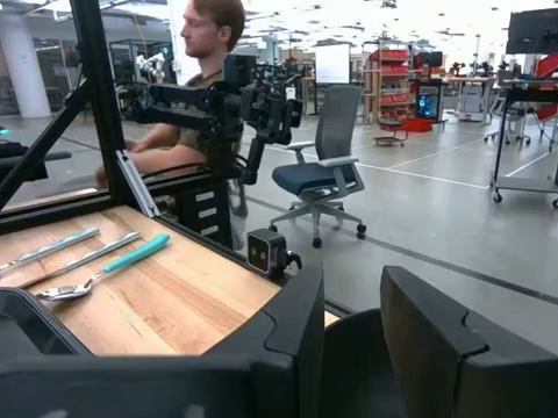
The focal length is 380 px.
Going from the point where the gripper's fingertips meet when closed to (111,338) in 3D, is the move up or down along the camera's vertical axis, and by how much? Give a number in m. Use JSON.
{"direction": "down", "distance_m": 0.105}

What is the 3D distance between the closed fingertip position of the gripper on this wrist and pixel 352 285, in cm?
197.1

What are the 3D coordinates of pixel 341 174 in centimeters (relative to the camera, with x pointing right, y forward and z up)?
(39.4, 232.7, 21.4)

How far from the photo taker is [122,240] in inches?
23.31

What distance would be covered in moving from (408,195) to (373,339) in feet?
10.524

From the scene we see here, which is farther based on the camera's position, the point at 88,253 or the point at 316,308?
the point at 88,253

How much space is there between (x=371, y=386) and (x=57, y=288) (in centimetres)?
38.5

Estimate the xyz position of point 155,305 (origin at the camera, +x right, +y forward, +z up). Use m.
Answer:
(-0.135, 0.428, -0.107)

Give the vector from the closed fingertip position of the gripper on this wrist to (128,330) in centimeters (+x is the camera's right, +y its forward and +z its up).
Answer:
(-17.1, 28.4, -10.2)

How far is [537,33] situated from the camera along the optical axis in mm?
2633

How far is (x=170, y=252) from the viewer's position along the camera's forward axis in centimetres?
54.9

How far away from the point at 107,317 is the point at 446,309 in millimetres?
410

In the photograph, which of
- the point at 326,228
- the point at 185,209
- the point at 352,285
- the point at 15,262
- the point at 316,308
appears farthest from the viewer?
the point at 326,228

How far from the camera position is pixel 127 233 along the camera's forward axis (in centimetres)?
63.5

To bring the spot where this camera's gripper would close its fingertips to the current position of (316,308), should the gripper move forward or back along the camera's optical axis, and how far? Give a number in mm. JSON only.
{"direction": "back", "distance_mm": 27}

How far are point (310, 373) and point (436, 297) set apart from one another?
31mm

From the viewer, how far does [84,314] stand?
41.9 centimetres

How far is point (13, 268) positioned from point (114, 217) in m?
0.199

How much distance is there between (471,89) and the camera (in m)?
4.993

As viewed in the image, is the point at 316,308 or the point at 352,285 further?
the point at 352,285

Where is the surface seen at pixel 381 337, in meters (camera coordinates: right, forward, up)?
(0.079, 0.278, -0.098)

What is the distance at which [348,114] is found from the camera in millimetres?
2398

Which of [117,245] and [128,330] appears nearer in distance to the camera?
[128,330]

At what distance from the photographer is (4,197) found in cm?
65.0

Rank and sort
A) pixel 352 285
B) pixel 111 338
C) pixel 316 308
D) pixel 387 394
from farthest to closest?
pixel 352 285, pixel 111 338, pixel 387 394, pixel 316 308

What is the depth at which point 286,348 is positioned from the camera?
6.1cm

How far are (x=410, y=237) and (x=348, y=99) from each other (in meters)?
1.017
